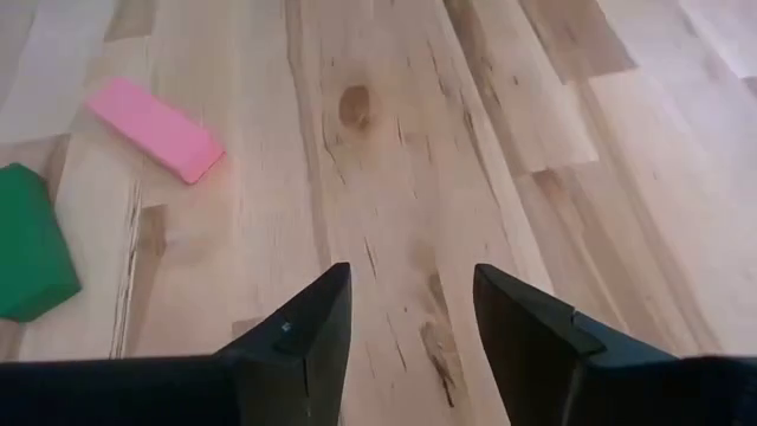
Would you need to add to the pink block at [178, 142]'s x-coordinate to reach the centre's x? Yes
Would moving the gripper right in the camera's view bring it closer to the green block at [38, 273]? No
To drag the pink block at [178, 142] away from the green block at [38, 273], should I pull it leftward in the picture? No
